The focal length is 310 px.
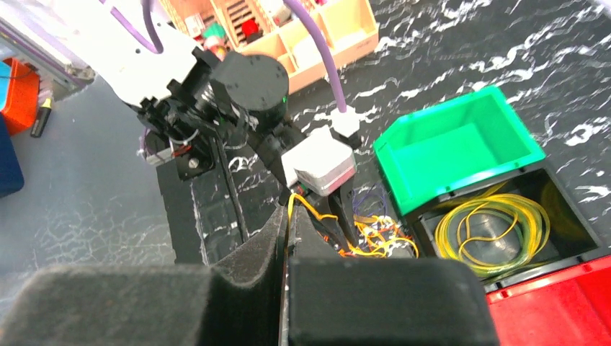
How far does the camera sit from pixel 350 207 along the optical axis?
359 millimetres

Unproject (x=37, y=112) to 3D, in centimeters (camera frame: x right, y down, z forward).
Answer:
(-63.0, -15.0, 72.3)

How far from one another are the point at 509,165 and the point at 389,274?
16.77 inches

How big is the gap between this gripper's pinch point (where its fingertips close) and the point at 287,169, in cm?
13.7

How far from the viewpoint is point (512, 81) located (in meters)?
0.511

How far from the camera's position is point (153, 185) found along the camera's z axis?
0.576 metres

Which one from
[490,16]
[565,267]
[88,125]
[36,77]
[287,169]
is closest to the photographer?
[287,169]

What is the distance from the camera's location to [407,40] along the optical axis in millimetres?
587

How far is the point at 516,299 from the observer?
0.393 meters

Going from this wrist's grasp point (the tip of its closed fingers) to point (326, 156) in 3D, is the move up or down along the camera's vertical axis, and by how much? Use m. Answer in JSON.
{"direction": "up", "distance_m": 0.033}

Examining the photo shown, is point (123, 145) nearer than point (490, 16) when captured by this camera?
No

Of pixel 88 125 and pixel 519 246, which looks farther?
pixel 88 125

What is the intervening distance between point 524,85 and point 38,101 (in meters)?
1.023

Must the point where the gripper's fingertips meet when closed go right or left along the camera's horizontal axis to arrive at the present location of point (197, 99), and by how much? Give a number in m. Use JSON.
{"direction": "left", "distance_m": 0.109}

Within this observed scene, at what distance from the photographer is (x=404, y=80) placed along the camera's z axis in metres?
0.554

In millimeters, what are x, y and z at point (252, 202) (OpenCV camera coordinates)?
(-89, 44, 521)

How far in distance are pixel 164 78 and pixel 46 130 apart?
1.915 feet

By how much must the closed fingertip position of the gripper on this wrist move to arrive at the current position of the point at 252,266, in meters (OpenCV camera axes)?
(-0.005, 0.004, -0.073)

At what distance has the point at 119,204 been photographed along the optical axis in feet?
1.891

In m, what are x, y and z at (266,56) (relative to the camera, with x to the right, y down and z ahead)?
(-0.036, -0.108, 0.281)

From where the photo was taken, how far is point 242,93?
26.9cm

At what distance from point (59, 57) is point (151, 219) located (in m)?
0.474

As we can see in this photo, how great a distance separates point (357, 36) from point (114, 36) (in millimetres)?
433

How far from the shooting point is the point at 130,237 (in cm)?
54.3

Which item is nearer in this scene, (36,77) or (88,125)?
(88,125)

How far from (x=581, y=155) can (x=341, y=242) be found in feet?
1.245

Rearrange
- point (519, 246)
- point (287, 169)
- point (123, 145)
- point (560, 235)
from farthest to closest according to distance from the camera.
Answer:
point (123, 145)
point (519, 246)
point (560, 235)
point (287, 169)
